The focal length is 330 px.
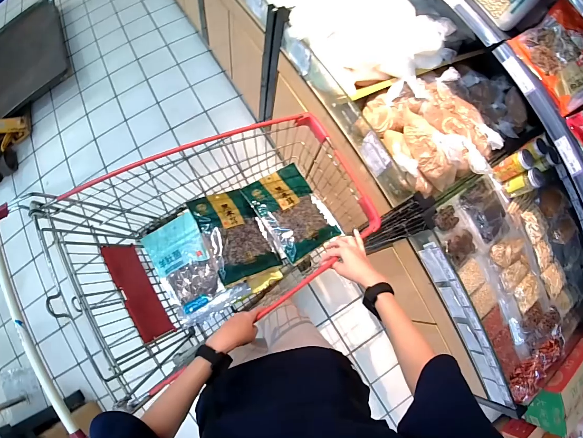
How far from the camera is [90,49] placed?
1.73 metres

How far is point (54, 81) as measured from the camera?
162.6 cm

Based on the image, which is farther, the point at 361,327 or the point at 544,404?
the point at 361,327

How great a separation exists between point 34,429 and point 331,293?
145.6 cm

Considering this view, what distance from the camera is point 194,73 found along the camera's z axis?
5.646 feet

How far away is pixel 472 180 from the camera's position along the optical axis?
795 mm

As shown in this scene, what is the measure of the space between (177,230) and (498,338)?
99.1 cm

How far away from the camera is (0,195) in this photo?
1.41 meters

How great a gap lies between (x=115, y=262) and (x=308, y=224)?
0.57 meters

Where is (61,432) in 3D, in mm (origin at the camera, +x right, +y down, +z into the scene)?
(-875, 780, 788)

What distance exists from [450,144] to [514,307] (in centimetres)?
52.8

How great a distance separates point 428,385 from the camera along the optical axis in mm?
352

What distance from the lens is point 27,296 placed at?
1295 millimetres

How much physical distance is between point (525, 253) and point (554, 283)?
0.17m

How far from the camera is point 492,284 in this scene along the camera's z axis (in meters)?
0.79

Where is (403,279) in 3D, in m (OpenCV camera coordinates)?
(0.360, 0.191, 0.991)

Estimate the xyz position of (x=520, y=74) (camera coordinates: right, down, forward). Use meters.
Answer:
(0.554, -0.366, 0.590)

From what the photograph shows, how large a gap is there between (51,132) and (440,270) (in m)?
2.10

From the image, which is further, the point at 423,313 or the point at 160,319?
the point at 423,313

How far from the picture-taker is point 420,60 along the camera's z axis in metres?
0.82
